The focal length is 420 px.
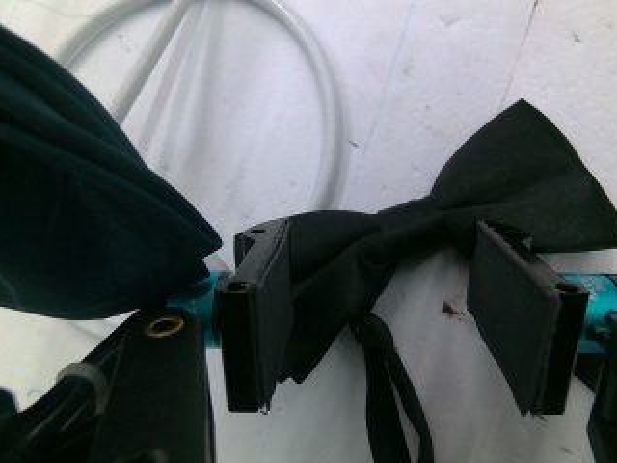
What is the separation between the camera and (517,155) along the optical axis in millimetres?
92

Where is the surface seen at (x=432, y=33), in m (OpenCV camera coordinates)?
(0.039, -0.063, 0.129)

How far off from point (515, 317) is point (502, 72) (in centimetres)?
8.2

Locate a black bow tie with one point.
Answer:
(473, 218)

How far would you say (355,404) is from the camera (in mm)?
122

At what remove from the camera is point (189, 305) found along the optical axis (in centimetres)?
7.7

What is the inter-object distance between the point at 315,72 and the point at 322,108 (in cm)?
1.4

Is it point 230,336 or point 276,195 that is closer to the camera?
point 230,336

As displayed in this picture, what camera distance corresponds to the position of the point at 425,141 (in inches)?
4.93

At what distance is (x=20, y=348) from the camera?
0.559 feet

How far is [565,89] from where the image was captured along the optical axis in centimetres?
11.3

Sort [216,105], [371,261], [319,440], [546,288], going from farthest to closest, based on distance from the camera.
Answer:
[216,105], [319,440], [371,261], [546,288]

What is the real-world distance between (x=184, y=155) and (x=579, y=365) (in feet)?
0.449

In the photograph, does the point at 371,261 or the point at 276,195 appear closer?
the point at 371,261

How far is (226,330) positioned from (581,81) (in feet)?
0.380

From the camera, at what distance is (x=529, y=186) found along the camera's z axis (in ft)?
0.296

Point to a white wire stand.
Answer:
[330,124]

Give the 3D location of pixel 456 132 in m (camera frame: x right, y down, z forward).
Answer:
(0.044, -0.030, 0.122)

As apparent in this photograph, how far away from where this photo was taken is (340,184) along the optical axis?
0.133 metres
